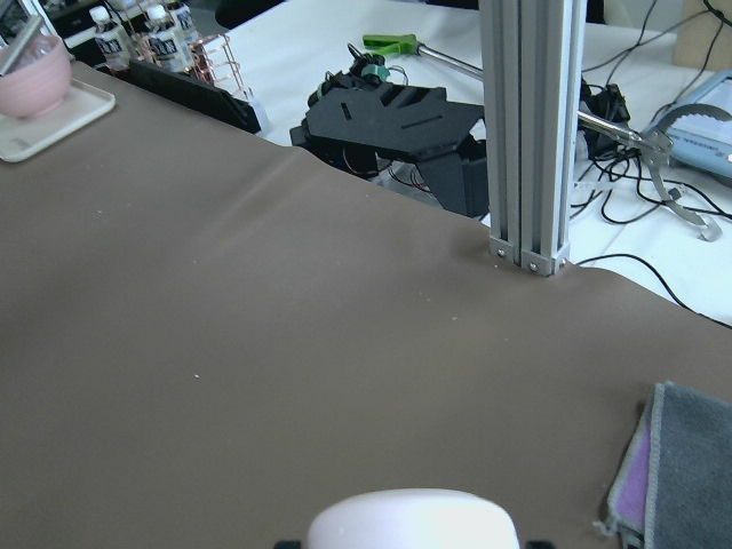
Estimate how far from the lens point (540,20) is. Measure in cm. approx. 33.5 cm
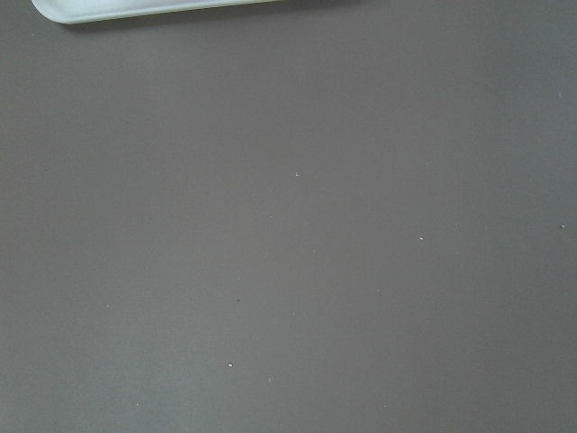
Estimate how far from the lens point (114,333) is. Measure in cm. approx. 39.3 cm
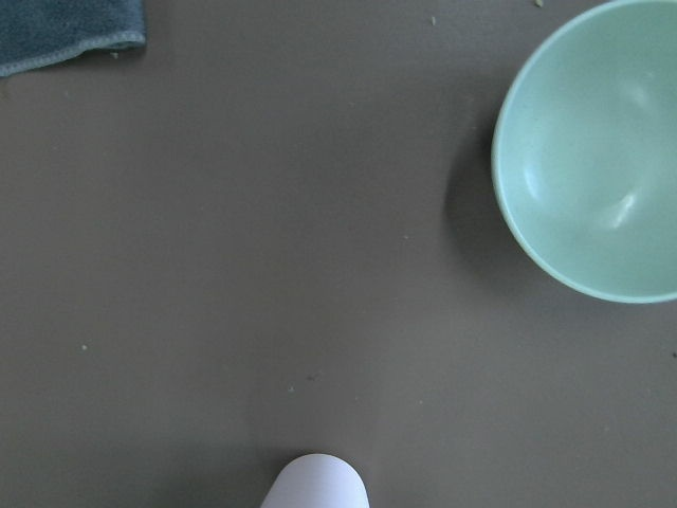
Estimate how far from the lens point (365,345) is. Measure in cm. approx. 29.3 cm
